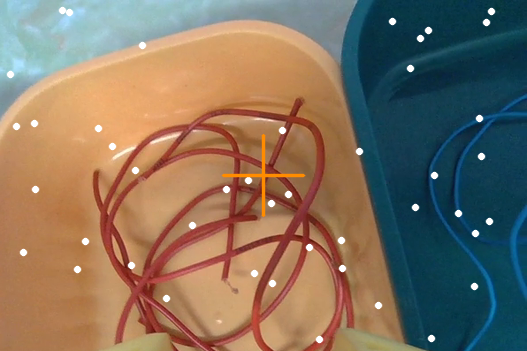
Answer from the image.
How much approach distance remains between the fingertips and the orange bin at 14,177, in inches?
3.2
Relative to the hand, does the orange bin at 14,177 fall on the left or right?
left
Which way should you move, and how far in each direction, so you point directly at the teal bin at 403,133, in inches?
right 3.1, up 1.4
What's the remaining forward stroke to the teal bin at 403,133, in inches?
4.2
